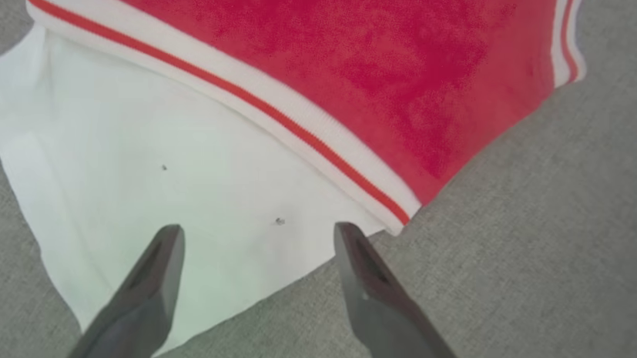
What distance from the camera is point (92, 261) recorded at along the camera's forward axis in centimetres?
14.7

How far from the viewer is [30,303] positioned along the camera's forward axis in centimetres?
14.5

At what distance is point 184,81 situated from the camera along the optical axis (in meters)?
0.15

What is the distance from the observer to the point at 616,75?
0.17 meters

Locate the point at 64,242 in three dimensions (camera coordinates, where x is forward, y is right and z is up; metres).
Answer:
(0.147, -0.106, -0.027)

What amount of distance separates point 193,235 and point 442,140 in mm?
105

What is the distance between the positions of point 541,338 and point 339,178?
0.11m

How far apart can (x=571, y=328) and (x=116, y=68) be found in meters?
0.22

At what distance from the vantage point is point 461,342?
0.527 ft

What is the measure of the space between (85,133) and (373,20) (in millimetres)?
127

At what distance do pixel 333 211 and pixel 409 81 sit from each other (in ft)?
0.19

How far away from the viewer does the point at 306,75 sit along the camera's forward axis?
5.92 inches

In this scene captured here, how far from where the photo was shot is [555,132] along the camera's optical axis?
0.17m

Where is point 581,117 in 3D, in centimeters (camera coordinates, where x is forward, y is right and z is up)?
(16.8, 10.7, 2.5)

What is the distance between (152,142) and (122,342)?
100 mm

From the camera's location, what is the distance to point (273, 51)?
5.87 inches

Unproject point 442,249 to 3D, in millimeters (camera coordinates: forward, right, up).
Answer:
(159, 48, -28)

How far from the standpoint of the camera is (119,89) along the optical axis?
0.15m
